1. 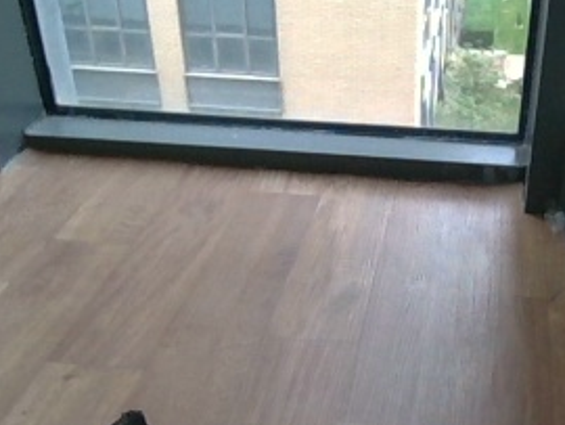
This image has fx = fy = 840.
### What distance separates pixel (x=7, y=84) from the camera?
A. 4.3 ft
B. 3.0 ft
A. 4.3 ft

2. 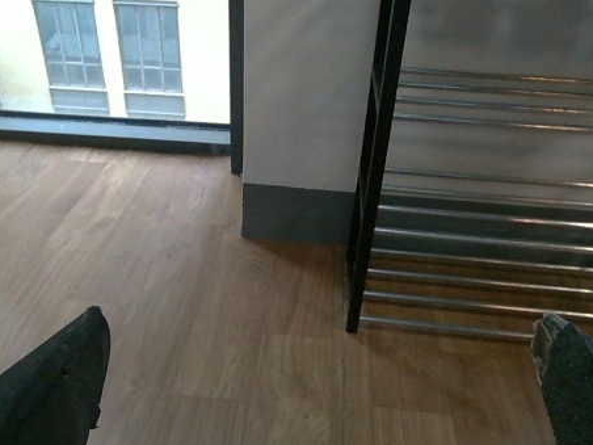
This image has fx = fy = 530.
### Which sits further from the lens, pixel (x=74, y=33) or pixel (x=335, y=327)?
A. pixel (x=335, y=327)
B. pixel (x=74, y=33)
B. pixel (x=74, y=33)

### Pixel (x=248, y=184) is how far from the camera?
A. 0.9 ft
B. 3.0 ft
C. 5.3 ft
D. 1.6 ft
B. 3.0 ft

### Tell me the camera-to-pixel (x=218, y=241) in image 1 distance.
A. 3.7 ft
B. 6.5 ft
A. 3.7 ft

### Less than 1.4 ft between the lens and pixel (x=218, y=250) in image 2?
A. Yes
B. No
B. No

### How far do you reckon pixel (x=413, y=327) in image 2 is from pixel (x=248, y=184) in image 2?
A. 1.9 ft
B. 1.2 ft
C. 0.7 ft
B. 1.2 ft

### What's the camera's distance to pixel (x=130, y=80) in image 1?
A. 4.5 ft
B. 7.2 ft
A. 4.5 ft

